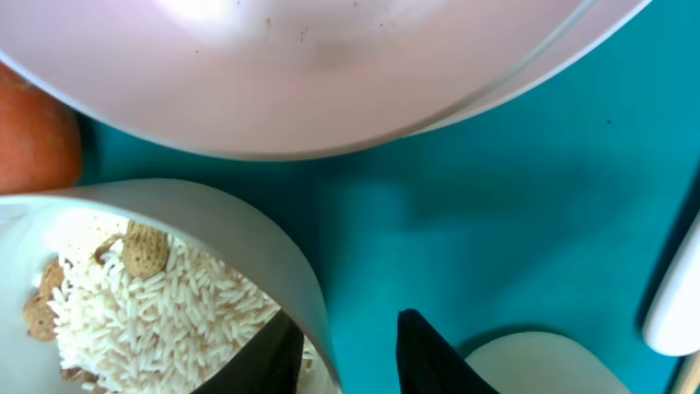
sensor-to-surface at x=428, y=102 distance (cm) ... 6.6
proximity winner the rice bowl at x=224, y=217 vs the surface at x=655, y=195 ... rice bowl at x=224, y=217
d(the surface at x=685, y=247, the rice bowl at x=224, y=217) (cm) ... 14.1
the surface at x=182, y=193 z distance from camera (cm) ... 9.4
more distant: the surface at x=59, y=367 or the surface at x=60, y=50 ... surface at x=59, y=367
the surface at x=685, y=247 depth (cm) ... 11.2
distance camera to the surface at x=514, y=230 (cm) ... 11.7
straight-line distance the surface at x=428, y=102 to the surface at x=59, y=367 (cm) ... 14.9
